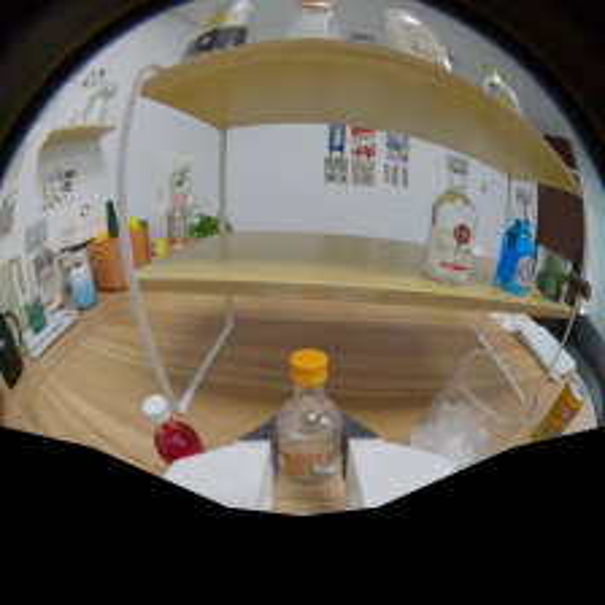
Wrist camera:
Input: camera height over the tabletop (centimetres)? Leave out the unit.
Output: 20.9
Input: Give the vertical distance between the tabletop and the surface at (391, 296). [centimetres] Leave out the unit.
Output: 15.4
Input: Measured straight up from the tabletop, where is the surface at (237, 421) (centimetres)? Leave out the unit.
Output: 0.0
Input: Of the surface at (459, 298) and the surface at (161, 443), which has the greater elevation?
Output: surface at (459, 298)
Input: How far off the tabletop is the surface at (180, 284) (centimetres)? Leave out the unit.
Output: 15.4
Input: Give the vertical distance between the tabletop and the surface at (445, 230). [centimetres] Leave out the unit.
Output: 19.8
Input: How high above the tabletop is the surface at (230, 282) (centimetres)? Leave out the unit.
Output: 15.7
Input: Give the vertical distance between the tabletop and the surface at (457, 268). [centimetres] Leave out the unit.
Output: 17.4
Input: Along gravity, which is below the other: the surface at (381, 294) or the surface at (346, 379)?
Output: surface at (346, 379)
